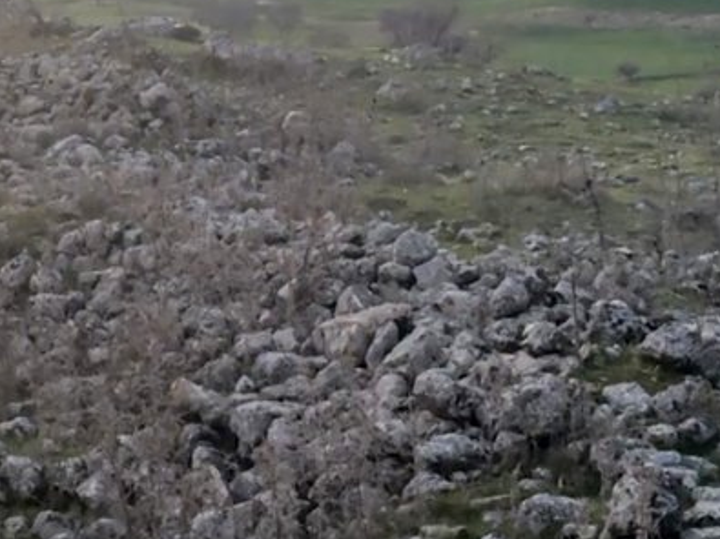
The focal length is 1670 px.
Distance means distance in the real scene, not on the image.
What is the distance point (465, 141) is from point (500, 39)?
97.7ft

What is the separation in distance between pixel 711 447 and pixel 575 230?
5370 millimetres

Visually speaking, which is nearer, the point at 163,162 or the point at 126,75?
the point at 163,162

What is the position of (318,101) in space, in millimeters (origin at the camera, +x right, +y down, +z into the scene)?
(-492, -1905, 19196)

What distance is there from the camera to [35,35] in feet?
78.7

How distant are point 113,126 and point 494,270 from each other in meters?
6.06

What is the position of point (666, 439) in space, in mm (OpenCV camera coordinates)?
(1473, 829, 8219)

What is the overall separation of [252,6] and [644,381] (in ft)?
148

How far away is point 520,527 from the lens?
295 inches

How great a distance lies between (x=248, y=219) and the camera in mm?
12542

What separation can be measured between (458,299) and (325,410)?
1.86 meters

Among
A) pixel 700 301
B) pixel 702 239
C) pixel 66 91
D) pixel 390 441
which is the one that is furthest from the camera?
pixel 66 91

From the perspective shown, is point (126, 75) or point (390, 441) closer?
point (390, 441)

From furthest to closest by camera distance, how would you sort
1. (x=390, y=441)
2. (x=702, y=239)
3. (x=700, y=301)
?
1. (x=702, y=239)
2. (x=700, y=301)
3. (x=390, y=441)

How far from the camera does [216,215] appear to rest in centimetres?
1266

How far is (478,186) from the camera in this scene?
15130 mm

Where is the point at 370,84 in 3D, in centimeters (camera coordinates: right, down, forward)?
(12, -245, 2262)

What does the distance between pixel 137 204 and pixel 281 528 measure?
618 cm

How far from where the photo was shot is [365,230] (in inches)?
480

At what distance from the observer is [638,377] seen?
9.12m

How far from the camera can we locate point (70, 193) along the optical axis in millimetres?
13436

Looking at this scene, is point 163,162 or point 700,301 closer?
point 700,301

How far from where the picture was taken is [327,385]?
9199 millimetres
